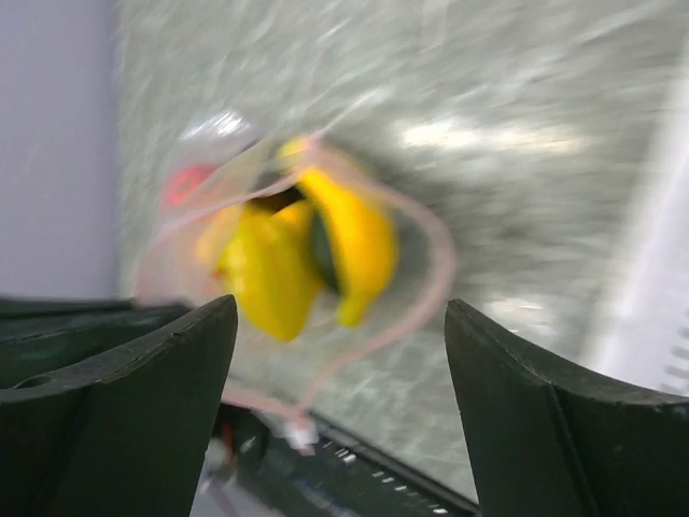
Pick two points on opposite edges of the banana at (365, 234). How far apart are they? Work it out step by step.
True span ≈ 4.6 cm
Opposite edges: (329, 246), (393, 226)
Span in the image = √((393 − 329)² + (246 − 226)²) = 67 px
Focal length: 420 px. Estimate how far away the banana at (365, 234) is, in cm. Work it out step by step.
Distance from the camera = focal length × true span / span in the image = 420 × 4.6 / 67 = 28.8 cm
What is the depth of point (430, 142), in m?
0.324
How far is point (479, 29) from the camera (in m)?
0.292
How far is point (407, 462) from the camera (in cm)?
37.0
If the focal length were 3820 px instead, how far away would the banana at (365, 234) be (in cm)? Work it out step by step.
Distance from the camera = focal length × true span / span in the image = 3820 × 4.6 / 67 = 262.3 cm
